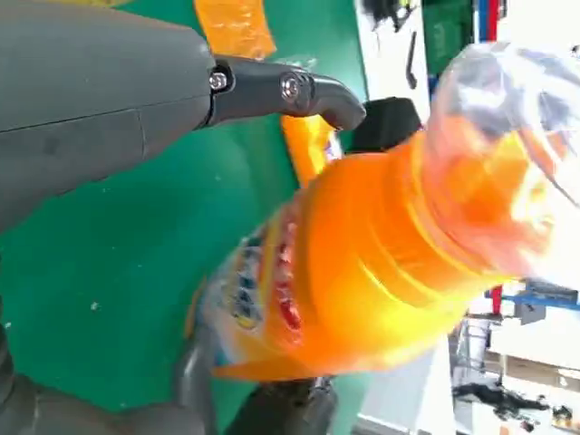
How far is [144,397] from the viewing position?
34.3cm

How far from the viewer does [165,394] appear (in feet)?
1.19

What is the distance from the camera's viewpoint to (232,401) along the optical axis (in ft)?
1.48

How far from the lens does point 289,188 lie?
561 mm

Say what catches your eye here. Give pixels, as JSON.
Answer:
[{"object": "bottle", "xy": [381, 263]}]

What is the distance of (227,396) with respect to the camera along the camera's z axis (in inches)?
17.41

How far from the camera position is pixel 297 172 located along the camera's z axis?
0.56m
